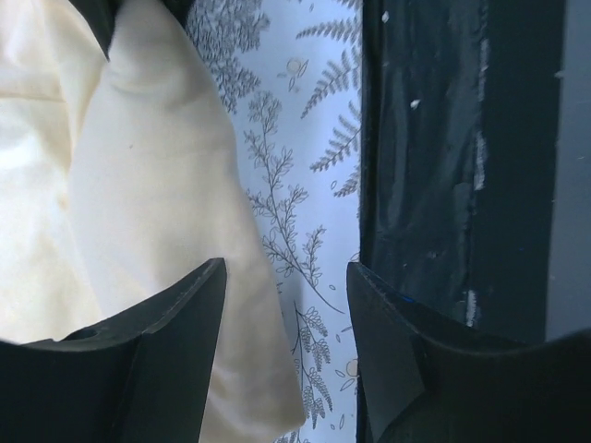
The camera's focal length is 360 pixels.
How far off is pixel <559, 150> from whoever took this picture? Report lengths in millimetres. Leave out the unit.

226

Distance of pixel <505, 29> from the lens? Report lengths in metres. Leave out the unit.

0.215

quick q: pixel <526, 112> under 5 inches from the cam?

No

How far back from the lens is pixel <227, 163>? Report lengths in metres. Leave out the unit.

0.149

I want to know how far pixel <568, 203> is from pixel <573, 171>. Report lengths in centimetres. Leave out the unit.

2.1

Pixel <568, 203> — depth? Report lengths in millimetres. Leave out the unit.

230

